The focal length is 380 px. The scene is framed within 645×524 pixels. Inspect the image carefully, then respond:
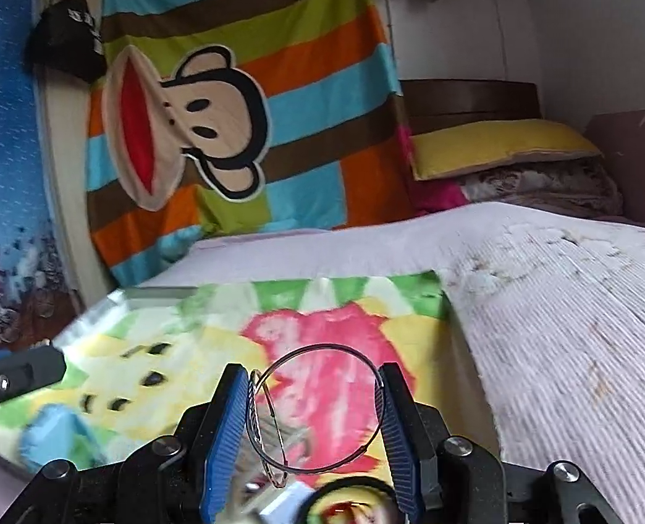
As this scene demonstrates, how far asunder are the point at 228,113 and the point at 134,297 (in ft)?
3.957

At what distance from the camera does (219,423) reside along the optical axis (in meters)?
0.082

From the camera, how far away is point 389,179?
1.316 metres

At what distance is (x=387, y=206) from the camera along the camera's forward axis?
131.3 centimetres

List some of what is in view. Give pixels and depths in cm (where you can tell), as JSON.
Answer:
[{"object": "lilac ribbed bedspread", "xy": [614, 343], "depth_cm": 22.3}, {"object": "thin wire hoop bracelet", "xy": [324, 408]}]

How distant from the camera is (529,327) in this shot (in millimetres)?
278

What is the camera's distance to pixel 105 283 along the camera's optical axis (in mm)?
1335

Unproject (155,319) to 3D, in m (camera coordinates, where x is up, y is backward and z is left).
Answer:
(-0.060, -0.371, 0.176)

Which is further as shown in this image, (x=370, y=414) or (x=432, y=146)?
(x=432, y=146)

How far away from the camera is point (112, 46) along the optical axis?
3.956 ft

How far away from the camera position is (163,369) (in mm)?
300

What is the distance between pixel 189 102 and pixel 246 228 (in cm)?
57.6

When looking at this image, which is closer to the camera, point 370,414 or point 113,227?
point 370,414

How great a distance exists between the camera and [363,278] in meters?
0.354

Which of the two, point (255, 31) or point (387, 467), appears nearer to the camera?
point (387, 467)

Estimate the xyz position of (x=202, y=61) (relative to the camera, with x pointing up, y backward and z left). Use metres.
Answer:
(0.851, -1.386, 0.493)

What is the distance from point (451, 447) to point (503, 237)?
0.392 metres

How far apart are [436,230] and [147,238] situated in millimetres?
1083
